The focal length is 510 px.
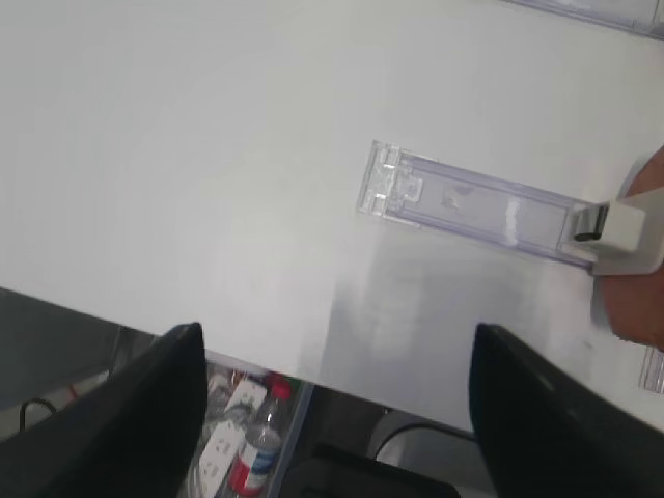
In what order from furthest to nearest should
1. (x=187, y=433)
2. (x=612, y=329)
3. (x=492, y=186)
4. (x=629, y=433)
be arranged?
(x=492, y=186)
(x=612, y=329)
(x=187, y=433)
(x=629, y=433)

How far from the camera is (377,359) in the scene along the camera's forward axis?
26.5 centimetres

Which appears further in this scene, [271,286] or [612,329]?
[271,286]

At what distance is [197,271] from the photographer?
27.3 cm

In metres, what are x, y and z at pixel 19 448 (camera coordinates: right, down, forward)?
(-0.043, 0.030, 0.070)

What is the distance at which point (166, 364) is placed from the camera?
0.317 ft

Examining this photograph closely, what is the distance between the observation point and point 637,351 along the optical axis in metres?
0.259

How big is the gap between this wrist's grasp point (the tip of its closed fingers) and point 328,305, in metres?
0.148

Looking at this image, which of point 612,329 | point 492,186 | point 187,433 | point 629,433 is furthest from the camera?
point 492,186

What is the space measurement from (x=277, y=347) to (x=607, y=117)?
0.210m

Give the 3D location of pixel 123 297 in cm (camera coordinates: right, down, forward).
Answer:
(-11.2, 3.8, 27.4)

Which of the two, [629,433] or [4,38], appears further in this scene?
[4,38]

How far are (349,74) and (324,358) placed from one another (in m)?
0.152

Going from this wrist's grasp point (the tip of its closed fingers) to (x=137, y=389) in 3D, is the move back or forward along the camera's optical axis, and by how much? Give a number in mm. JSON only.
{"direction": "back", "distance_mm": 34}

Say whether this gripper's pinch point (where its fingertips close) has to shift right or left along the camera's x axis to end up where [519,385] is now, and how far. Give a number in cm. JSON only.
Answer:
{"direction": "right", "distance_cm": 3.2}

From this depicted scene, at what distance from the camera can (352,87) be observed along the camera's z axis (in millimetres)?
275

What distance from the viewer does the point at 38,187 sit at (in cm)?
28.0

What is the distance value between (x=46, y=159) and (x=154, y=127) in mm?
62

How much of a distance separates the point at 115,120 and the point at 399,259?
0.172m

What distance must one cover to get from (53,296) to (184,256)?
0.074m

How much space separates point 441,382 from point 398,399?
0.024 meters

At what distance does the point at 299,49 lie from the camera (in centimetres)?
27.8

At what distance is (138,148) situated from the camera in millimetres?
279

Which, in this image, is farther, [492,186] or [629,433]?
[492,186]

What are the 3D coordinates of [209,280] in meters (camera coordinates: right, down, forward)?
(-0.066, 0.029, 0.272)

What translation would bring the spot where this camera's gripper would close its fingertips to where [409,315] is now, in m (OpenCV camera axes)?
(0.039, 0.019, 0.145)

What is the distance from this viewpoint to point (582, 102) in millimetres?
269
